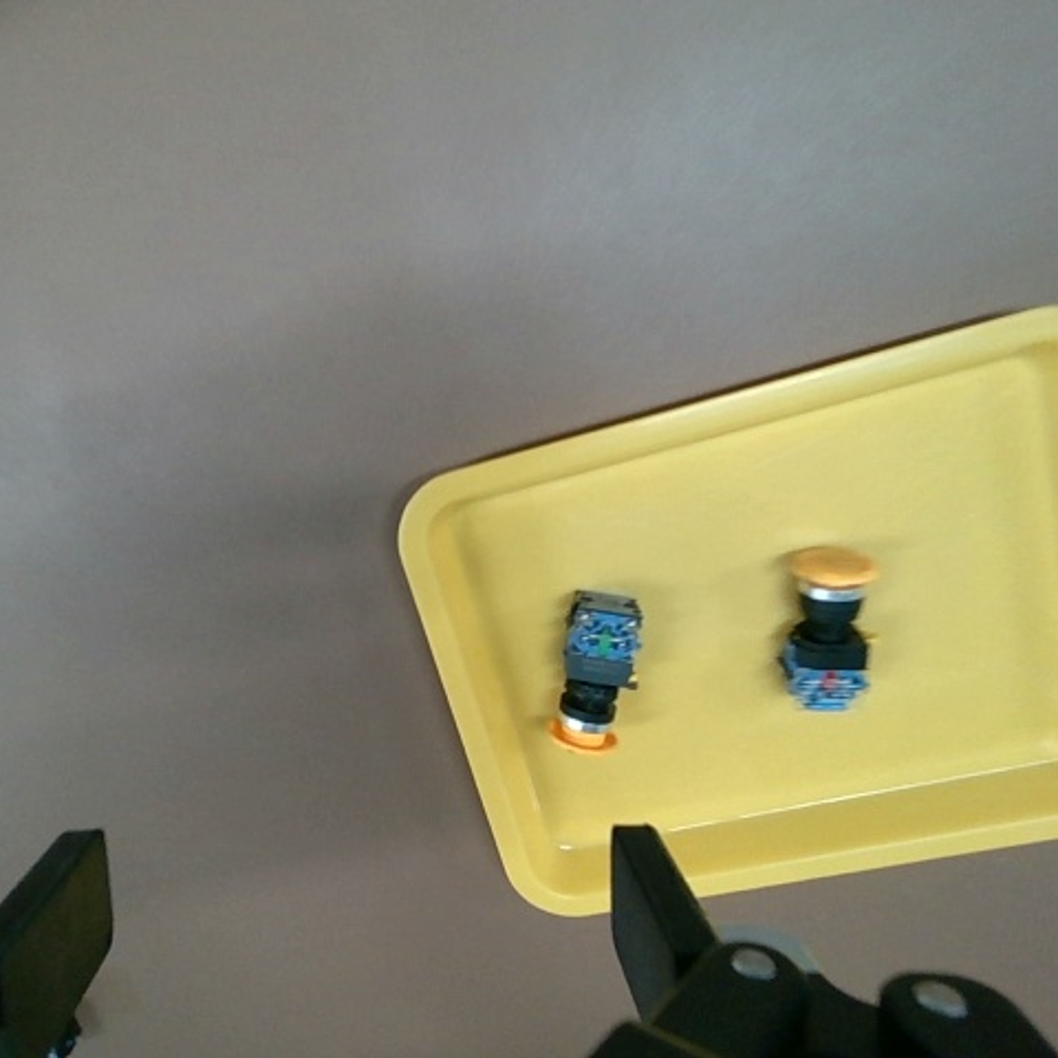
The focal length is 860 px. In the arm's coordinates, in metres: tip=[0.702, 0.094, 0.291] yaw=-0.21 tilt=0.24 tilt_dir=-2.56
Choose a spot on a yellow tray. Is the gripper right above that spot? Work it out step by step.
Yellow tray: at (953, 457)
Spot straight below the gripper: (482, 493)
Error right in the image ≈ 0.224 m
Error up in the image ≈ 0.020 m
Image right, in the arm's axes = (cos(yaw), sin(yaw)) = (cos(-0.21), sin(-0.21)) = (0.978, -0.208)
Image up, in the arm's axes = (-sin(yaw), cos(yaw)) = (0.208, 0.978)
Move = error right × image right + error up × image up = 0.224 × (0.978, -0.208) + 0.020 × (0.208, 0.978) = (0.223, -0.027) m
New position = tip + move = (0.702, 0.094) + (0.223, -0.027) = (0.925, 0.067) m
Length of the move = √(0.223² + (-0.027)²) = 0.225 m
Lined up (within 0.02 m)? 0.225 ≥ 0.02, so no
